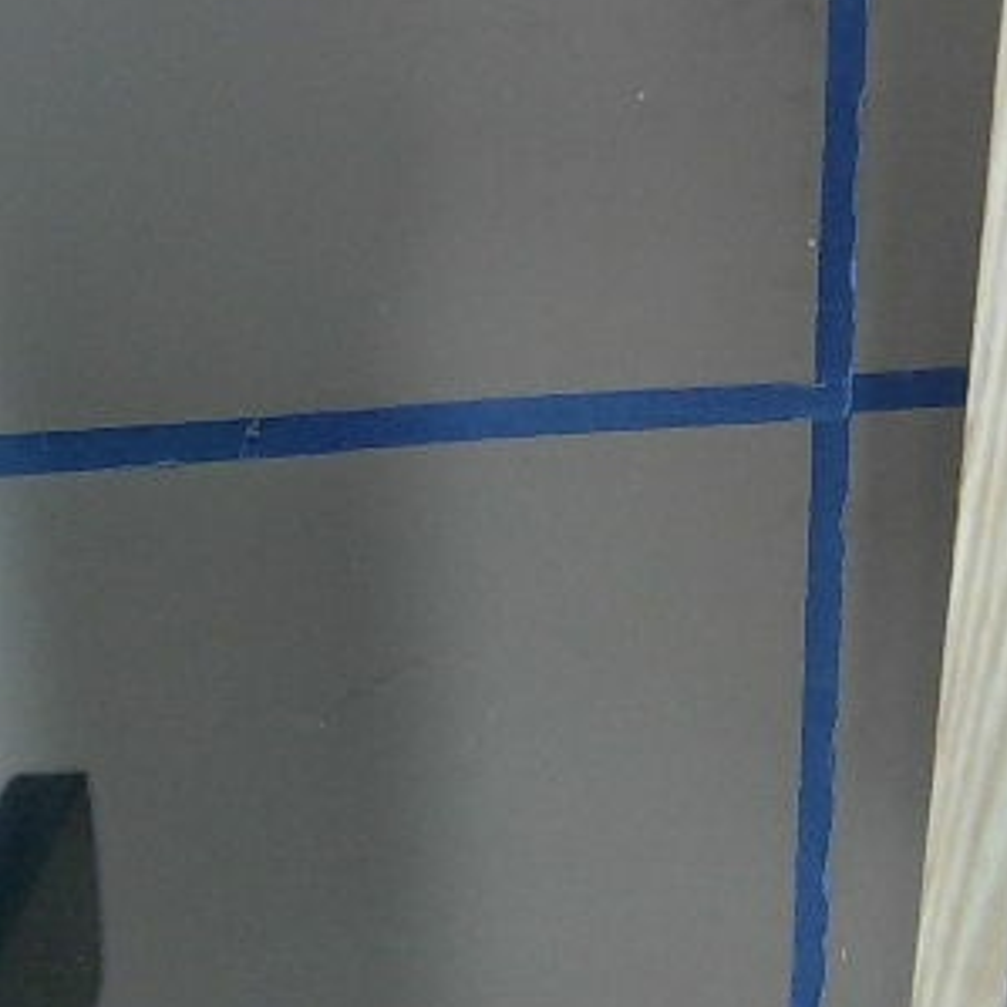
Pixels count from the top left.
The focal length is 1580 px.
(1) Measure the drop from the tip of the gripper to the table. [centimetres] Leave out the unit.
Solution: 20.8
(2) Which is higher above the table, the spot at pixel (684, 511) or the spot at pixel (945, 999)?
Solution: spot at pixel (945, 999)
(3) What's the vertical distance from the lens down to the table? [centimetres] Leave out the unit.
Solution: 34.9
